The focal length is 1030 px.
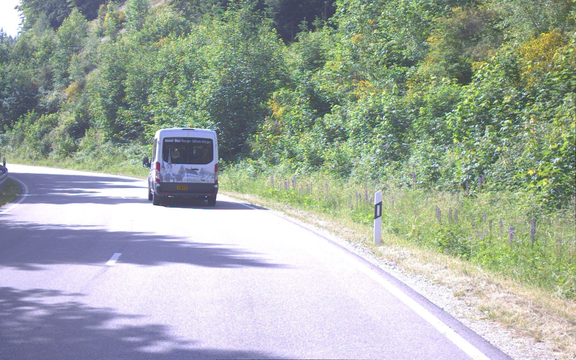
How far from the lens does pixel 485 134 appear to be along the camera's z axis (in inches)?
1077

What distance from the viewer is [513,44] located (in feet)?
121

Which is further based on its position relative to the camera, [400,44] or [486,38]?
[400,44]

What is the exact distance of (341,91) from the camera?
5014 cm

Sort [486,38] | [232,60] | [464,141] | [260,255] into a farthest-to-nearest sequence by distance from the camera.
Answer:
[232,60] → [486,38] → [464,141] → [260,255]

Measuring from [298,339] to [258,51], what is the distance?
5391cm

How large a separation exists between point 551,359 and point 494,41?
29.4 metres

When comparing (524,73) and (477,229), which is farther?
(524,73)

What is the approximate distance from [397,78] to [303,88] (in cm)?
1539

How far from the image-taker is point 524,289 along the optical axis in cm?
1266

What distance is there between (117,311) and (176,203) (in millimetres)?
22778

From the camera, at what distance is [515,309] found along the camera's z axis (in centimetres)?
1039

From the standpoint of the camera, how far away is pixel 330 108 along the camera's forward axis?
2032 inches

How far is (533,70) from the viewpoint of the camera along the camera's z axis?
101ft

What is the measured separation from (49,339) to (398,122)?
91.8 feet

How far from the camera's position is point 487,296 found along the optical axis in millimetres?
11431

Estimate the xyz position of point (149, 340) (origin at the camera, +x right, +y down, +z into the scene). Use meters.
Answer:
(-1.18, 1.40, 8.89)

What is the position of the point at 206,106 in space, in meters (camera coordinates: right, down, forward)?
(-5.20, -4.53, 67.44)

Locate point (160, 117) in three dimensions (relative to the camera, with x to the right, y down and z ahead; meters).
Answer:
(-9.75, -4.57, 79.93)

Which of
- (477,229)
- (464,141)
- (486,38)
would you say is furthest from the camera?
(486,38)

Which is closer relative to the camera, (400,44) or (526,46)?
(526,46)

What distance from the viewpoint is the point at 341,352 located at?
826 cm

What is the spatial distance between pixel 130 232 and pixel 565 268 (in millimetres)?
10496
